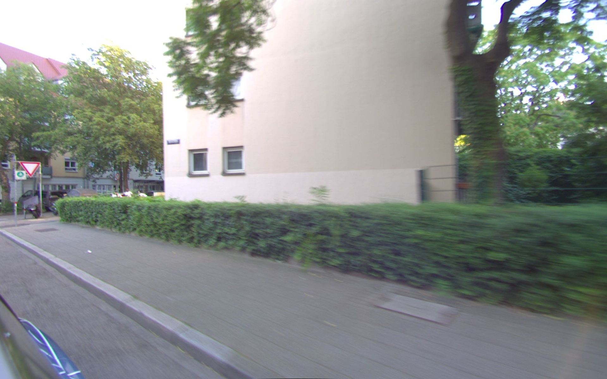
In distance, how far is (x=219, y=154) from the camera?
12.3 m

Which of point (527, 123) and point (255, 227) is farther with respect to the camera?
point (527, 123)

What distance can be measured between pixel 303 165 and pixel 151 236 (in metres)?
5.37

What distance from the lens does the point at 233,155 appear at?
12.8 metres

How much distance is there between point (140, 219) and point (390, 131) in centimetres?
854

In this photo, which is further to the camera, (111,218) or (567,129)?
(567,129)

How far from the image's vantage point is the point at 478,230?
3744 millimetres

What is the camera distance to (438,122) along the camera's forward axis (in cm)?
981

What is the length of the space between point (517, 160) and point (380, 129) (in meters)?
10.3

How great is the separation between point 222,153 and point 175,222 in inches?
174

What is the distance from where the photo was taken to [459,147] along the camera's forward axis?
9.85 metres

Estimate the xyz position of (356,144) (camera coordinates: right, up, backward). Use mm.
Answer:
(1944, 1431, -10617)

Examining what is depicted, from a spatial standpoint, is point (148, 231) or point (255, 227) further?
point (148, 231)

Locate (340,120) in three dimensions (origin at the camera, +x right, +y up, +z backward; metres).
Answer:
(1.45, 2.25, -10.80)

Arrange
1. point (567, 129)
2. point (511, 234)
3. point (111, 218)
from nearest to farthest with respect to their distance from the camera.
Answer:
1. point (511, 234)
2. point (111, 218)
3. point (567, 129)

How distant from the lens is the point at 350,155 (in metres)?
10.7

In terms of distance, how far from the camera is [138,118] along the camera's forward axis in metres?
23.0

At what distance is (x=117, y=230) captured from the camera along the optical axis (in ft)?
37.8

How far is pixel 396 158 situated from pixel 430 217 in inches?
253

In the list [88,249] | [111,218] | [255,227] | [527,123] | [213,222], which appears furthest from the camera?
[527,123]

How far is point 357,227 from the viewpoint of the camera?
480cm

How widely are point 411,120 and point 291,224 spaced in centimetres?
632

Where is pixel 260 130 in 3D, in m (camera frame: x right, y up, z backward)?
(-1.44, 2.11, -11.76)
